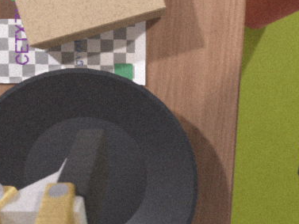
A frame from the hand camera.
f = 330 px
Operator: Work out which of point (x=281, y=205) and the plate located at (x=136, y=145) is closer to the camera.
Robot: the plate located at (x=136, y=145)
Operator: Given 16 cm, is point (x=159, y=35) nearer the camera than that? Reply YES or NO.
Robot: NO
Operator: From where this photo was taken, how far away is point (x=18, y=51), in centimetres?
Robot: about 23.9 cm
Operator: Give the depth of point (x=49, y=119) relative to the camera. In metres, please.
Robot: about 0.237 m
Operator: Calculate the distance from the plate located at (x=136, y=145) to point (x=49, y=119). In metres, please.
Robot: about 0.064 m
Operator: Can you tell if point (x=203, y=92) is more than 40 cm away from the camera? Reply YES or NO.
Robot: NO
